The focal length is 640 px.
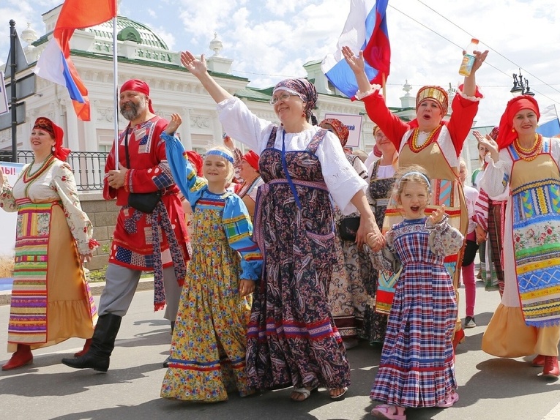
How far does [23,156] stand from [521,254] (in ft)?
42.8

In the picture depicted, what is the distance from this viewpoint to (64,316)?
5.30 m

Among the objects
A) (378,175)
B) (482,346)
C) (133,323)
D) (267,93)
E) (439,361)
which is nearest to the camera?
(439,361)

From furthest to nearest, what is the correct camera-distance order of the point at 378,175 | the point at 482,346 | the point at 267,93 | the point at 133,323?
the point at 267,93
the point at 133,323
the point at 378,175
the point at 482,346

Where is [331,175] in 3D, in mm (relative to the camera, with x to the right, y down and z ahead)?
(307, -208, 3827)

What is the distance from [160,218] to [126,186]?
361mm

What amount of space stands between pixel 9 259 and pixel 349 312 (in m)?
8.25

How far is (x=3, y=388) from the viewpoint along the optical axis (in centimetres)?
464

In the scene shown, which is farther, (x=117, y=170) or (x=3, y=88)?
(x=3, y=88)

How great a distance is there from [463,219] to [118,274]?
267cm

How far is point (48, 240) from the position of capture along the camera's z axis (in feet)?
17.6

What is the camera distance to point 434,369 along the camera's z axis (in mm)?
3551

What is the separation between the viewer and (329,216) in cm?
400

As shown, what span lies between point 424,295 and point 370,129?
26.4m

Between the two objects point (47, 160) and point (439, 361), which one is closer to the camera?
point (439, 361)

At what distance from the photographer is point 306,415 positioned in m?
3.67

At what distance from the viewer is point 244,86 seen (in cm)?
2435

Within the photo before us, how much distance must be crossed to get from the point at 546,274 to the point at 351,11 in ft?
14.1

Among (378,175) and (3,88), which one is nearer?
(378,175)

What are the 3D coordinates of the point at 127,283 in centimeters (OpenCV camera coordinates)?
(-117, 56, 500)

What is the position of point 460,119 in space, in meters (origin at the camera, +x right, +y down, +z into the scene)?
(1.34, -0.67, 4.70)

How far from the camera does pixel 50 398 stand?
4.32 metres

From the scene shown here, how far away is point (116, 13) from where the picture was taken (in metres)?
5.90
